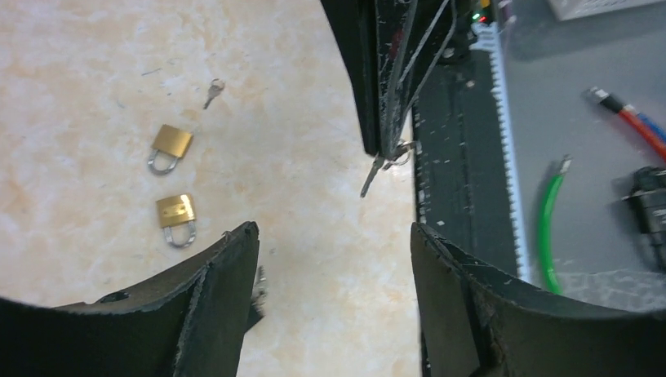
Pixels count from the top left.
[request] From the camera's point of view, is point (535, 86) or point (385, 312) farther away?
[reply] point (535, 86)
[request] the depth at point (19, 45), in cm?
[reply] 43.0 centimetres
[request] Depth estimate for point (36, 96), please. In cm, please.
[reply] 41.5 centimetres
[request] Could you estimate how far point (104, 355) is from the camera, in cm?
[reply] 5.4 centimetres
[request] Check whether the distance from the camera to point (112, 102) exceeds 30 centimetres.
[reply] yes
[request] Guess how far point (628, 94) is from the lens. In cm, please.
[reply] 49.7 centimetres
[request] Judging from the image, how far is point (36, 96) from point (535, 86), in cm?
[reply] 64.0 centimetres
